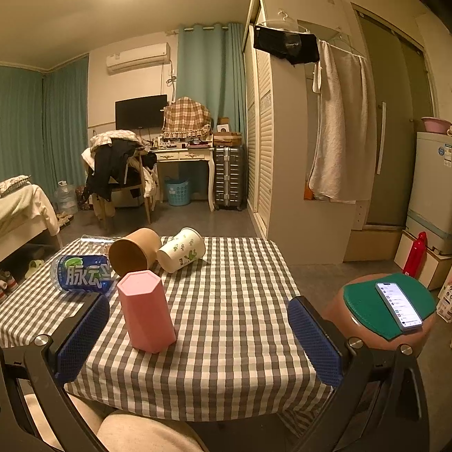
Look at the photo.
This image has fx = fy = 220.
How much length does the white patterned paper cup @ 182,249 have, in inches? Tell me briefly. Maybe 4.0 inches.
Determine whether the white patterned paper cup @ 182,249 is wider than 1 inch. Yes.
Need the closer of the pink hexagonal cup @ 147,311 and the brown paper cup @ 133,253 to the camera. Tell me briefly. Should be the pink hexagonal cup.
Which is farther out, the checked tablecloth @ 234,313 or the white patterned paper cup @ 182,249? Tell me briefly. The white patterned paper cup lies farther out.
